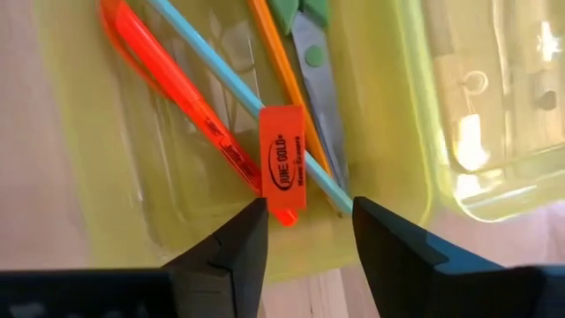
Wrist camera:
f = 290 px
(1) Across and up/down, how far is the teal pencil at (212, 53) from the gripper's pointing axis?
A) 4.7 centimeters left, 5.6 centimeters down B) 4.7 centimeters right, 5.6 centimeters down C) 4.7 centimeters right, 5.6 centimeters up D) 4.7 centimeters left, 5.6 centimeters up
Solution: D
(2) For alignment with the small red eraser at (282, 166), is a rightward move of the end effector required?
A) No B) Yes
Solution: A
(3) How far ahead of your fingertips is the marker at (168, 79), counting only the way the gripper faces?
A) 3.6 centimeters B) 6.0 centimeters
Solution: A
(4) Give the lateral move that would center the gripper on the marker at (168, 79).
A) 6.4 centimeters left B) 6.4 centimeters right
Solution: A
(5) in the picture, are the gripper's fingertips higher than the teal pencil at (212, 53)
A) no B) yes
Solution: A
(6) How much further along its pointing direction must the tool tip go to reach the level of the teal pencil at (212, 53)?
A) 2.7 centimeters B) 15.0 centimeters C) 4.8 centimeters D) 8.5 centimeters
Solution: C
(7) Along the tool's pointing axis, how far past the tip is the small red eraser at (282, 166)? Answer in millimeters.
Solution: 14 millimeters
